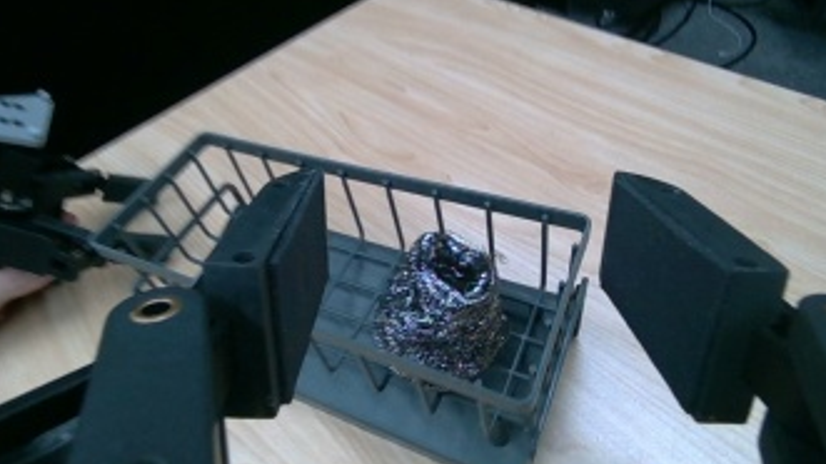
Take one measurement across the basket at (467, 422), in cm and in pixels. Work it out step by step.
Actual size ≈ 13.1 cm
Opposite edges: (300, 396), (372, 170)
Apparent size = √((372 − 300)² + (396 − 170)²) = 237 px
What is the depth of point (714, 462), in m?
0.25
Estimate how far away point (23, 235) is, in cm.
32.1
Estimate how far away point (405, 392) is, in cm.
28.0
